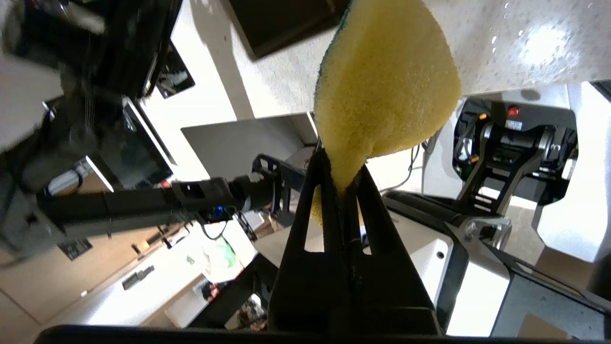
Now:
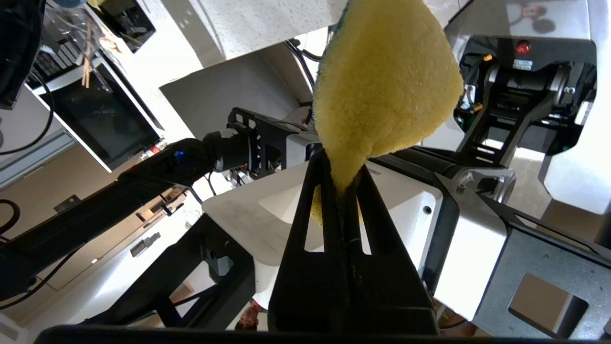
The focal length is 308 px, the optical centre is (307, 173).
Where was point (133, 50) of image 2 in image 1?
[165, 97]
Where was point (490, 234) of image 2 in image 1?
[496, 278]
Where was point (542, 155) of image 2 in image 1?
[534, 204]
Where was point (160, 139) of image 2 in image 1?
[171, 174]
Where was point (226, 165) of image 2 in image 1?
[252, 205]
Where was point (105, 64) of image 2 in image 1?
[132, 106]
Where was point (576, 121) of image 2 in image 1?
[563, 176]
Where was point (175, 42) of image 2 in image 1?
[213, 96]
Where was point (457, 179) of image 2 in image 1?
[463, 228]
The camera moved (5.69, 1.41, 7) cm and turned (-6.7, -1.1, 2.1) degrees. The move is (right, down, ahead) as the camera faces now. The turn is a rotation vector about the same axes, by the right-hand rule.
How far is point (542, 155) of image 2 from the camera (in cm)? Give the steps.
Match in image 1: (534, 204)
Lens distortion: small
Corrected for the turn = (534, 204) rotated by (6.7, 1.1, -2.1) degrees = (543, 160)
Parallax in y = 160 - 155 = 5 px, too small to triangulate
Depth ~ 94.8 cm
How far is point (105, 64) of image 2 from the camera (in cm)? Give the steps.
Match in image 1: (132, 106)
Lens distortion: small
Corrected for the turn = (132, 106) rotated by (6.7, 1.1, -2.1) degrees = (131, 75)
Parallax in x = 131 - 105 = 26 px
Pixels from centre = 131 - 307 = -176 px
Depth = (focal length * move right - pixels from centre * move ahead) / parallax = (308 * 5.69 - (-176) * 7) / 26 = (1752.52 - (-1232)) / 26 = 2984.52 / 26 = 114.8 cm
